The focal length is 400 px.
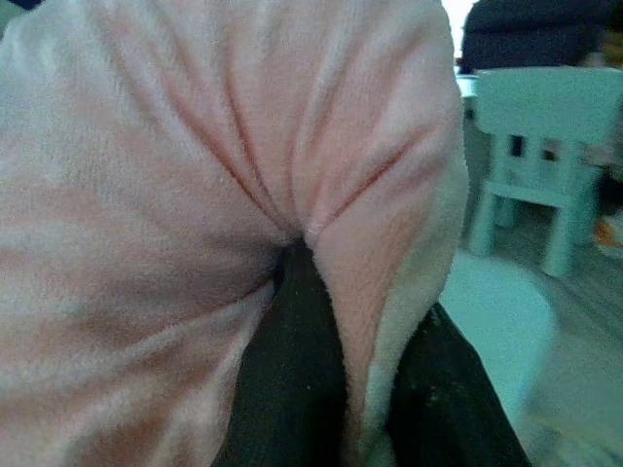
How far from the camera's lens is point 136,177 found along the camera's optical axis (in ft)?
0.28

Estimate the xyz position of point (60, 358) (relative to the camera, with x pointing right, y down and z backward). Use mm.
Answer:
(-49, 25, -76)

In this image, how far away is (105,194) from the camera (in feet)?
0.28

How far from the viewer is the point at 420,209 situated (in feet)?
0.22

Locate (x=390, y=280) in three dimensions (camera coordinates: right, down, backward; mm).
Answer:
(12, 8, -62)

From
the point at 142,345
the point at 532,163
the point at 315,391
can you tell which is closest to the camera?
the point at 315,391

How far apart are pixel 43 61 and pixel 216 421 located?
3.46 inches

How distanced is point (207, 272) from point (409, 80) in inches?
2.25

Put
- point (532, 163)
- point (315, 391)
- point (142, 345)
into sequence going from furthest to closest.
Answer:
point (532, 163) > point (142, 345) > point (315, 391)

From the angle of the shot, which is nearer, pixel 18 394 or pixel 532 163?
pixel 18 394

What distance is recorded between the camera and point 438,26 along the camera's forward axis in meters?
0.08

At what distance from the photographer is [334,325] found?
63mm

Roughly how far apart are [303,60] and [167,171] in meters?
0.04

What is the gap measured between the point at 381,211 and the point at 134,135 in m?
0.06

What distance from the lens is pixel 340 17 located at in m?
0.08

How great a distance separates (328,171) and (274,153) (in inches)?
0.52

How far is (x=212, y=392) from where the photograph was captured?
0.08 meters

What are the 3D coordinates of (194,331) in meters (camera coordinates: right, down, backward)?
(-0.026, 0.022, -0.087)

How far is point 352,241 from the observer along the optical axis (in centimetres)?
6.8

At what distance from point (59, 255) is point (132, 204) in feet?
0.06

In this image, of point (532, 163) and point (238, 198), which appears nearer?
point (238, 198)

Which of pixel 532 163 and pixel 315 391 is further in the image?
pixel 532 163

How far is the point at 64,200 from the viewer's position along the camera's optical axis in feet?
0.28
